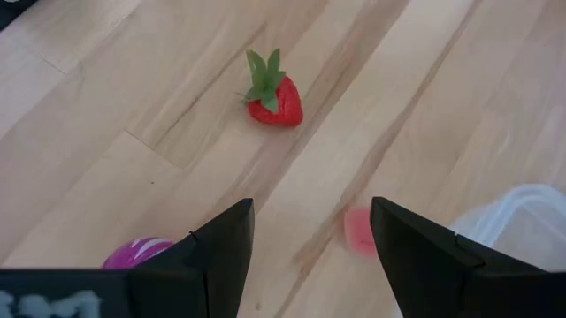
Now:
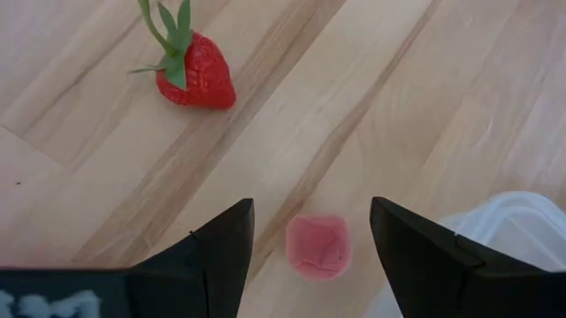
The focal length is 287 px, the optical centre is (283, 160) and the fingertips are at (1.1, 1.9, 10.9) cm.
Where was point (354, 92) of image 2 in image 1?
[392, 110]
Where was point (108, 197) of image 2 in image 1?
[212, 192]
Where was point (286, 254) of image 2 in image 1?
[345, 238]
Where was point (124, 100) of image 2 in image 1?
[222, 120]
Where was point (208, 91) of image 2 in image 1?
[288, 113]
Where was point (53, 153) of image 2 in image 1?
[174, 160]
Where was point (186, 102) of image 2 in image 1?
[272, 122]
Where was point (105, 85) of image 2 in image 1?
[209, 109]
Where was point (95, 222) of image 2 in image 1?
[204, 210]
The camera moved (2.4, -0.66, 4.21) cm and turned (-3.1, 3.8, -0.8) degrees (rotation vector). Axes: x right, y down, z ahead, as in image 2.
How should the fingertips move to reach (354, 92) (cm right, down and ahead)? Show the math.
Match in image 1: (392, 110)
Lens distortion: small
Without the rotation = (392, 110) rotated by (3.1, -3.8, 0.8) degrees = (373, 97)
Shift in x = 373 - 354 = 19 px
Pixels from centre = 373 - 283 = 90 px
Depth = (focal length × move right - pixels from centre × move ahead) / shift = (287 × 2.4 - 90 × 4.21) / 19 = (688.8 - 378.9) / 19 = 309.9 / 19 = 16.3 cm
Right of the camera = (x - centre x) × depth / focal length = (354 - 283) × 16.3 / 287 = 4.0 cm
Down from the camera = (y - centre y) × depth / focal length = (92 - 160) × 16.3 / 287 = -3.9 cm
From the fingertips = (right, down, depth) - fingertips = (4.0, -3.9, 16.3) - (1.1, 1.9, 10.9) = (2.9, -5.8, 5.4) cm
Is that point where the fingertips would close? no
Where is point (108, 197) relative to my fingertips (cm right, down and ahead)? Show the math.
Match in image 1: (212, 192)
Lens distortion: small
Without the rotation = (212, 192) rotated by (3.1, -3.8, 0.8) degrees = (191, 176)
Shift in x = 191 - 108 = 83 px
Pixels from centre = 191 - 283 = -92 px
Depth = (focal length × move right - pixels from centre × move ahead) / shift = (287 × 2.4 - (-92) × 4.21) / 83 = (688.8 - (-387.32)) / 83 = 1076.12 / 83 = 13.0 cm
Right of the camera = (x - centre x) × depth / focal length = (108 - 283) × 13.0 / 287 = -7.9 cm
Down from the camera = (y - centre y) × depth / focal length = (197 - 160) × 13.0 / 287 = 1.7 cm
From the fingertips = (right, down, depth) - fingertips = (-7.9, 1.7, 13.0) - (1.1, 1.9, 10.9) = (-9.0, -0.2, 2.1) cm
Is that point where the fingertips would close? no
